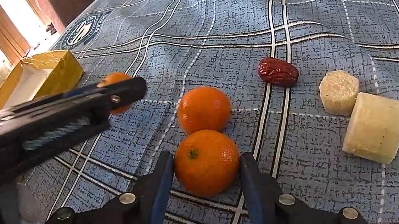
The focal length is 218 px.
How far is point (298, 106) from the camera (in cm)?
13.9
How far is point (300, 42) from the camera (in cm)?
16.5
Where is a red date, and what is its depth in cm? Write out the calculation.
Pixel: (277, 72)
Edge pixels: (274, 85), (281, 59)
Apparent span = sqrt((281 - 274)^2 + (85 - 59)^2) = 27 px
Real span: about 1.9 cm
Distance from the camera = focal length * real span / apparent span = 218 * 1.9 / 27 = 15.3 cm
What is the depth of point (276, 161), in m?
0.12
